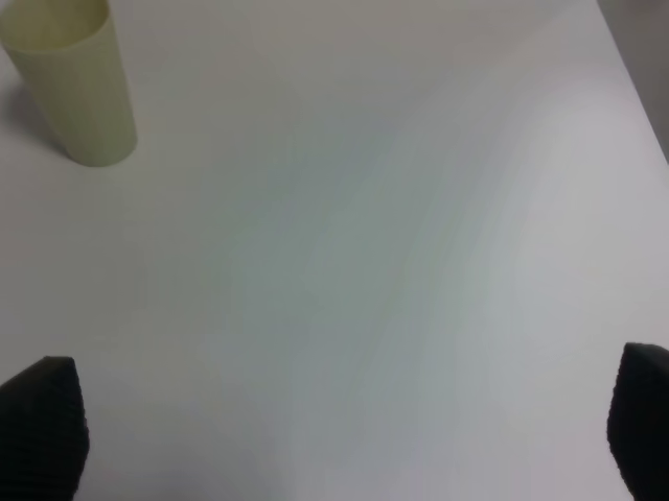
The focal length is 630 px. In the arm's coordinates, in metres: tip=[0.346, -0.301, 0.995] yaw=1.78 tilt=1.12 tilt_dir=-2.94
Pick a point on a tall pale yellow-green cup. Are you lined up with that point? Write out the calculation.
Tall pale yellow-green cup: at (73, 89)
Going straight down, the gripper lands: below the picture
Error right in the picture ≈ -0.154 m
Error up in the picture ≈ 0.285 m
Picture right, in the arm's axes = (cos(yaw), sin(yaw)) = (cos(1.78), sin(1.78)) = (-0.208, 0.978)
Picture up, in the arm's axes = (-sin(yaw), cos(yaw)) = (-0.978, -0.208)
Move = error right · picture right + error up · picture up = -0.154 · (-0.208, 0.978) + 0.285 · (-0.978, -0.208) = (-0.247, -0.210) m
Goal = tip + move = (0.346, -0.301) + (-0.247, -0.210) = (0.099, -0.511) m
Distance to move = √((-0.247)² + (-0.210)²) = 0.324 m
Lined up (within 0.02 m)? 0.324 ≥ 0.02, so no
